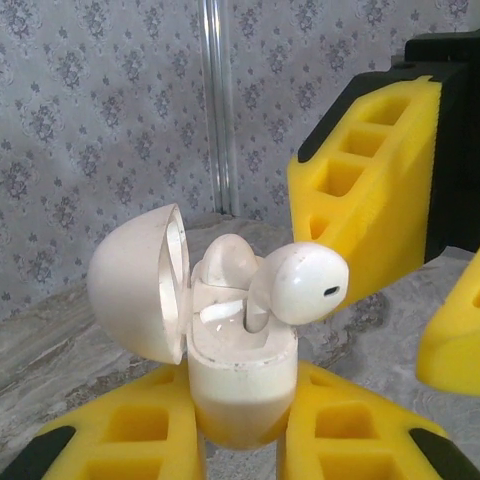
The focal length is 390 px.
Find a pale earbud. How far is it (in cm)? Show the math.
Position in the image: (300, 282)
Edges: (248, 292), (348, 275)
Apparent size = sqrt((348 - 248)**2 + (292 - 275)**2) = 101 px
True size ~ 1.9 cm
Distance = focal length * true size / apparent size = 390 * 1.9 / 101 = 7.3 cm
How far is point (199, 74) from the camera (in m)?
0.772
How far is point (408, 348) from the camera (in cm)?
41.5
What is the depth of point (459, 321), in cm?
6.3
